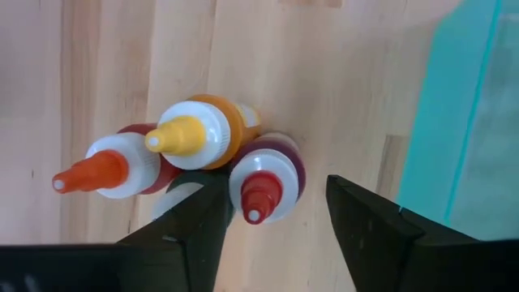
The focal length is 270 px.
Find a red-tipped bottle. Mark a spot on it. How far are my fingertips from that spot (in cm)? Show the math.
Where the fingertips would meet: at (283, 189), depth ≈ 10.9 cm
Red-tipped bottle: at (263, 182), depth ≈ 9.3 cm
Forward = object depth − fingertip depth = 9.3 − 10.9 = -1.6 cm
Right of the fingertips ≈ -0.9 cm
Down from the fingertips ≈ -0.5 cm
Distance = √(forward² + right² + down²) = √((-1.6)² + (-0.9)² + (-0.5)²) = 1.9 cm
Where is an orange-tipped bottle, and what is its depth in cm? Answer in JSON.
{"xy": [114, 172], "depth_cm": 10.0}
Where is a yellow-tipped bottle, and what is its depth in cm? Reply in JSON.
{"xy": [203, 133], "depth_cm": 9.9}
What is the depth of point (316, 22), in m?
0.18
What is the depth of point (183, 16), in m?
0.19
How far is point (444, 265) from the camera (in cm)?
5.1
